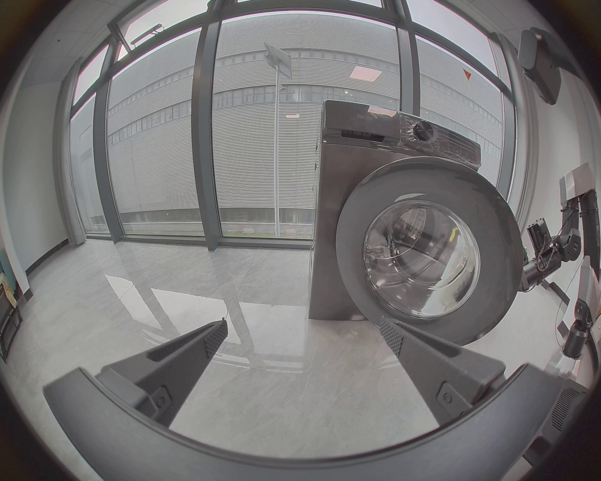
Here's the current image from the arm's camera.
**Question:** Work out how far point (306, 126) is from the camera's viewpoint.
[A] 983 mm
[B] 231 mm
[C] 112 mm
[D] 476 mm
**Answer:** A

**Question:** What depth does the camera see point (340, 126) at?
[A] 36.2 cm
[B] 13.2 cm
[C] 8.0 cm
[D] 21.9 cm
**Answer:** A

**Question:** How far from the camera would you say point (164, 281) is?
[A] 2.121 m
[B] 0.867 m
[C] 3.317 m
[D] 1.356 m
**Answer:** B

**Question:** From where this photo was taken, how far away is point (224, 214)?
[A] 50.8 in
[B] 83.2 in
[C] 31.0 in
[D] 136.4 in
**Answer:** A

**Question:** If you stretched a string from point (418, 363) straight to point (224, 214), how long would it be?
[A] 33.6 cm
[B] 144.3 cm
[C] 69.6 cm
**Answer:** B

